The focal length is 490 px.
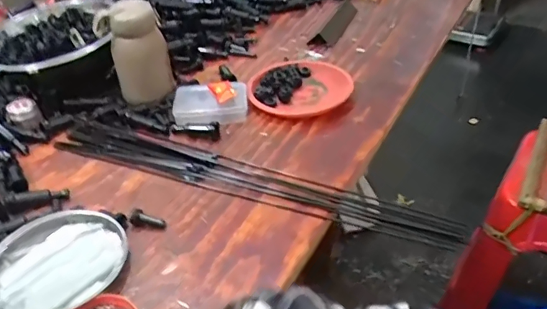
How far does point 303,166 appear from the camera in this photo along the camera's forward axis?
0.622 metres

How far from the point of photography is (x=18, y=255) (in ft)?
1.699

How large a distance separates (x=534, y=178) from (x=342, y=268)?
2.106ft

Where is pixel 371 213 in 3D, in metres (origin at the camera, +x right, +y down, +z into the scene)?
(0.107, 0.064, 0.531)

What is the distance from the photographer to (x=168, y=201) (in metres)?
0.560

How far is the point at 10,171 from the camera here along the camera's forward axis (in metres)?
0.608

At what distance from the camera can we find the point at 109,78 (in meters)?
0.743

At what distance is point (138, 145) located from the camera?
2.176 ft

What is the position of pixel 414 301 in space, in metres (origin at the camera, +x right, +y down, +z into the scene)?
(0.420, 0.437, 1.454)

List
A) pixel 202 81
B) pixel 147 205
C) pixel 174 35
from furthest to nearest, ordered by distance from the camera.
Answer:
pixel 174 35 > pixel 202 81 > pixel 147 205

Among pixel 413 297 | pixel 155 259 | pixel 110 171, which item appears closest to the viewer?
pixel 155 259

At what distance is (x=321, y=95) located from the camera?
0.758 m

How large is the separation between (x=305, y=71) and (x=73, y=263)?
0.457m

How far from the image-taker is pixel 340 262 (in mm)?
1457

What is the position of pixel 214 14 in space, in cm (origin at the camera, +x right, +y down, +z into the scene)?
(-11.5, -27.1, 94.5)

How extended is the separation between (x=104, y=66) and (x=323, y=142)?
0.350 meters

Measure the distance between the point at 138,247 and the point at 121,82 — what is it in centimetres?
31.7

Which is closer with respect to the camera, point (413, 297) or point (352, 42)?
point (352, 42)

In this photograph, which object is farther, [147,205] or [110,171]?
[110,171]

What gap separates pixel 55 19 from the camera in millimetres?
841

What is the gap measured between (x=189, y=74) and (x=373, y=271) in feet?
2.928

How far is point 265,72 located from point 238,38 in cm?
15.1

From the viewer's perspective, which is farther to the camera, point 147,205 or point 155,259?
point 147,205
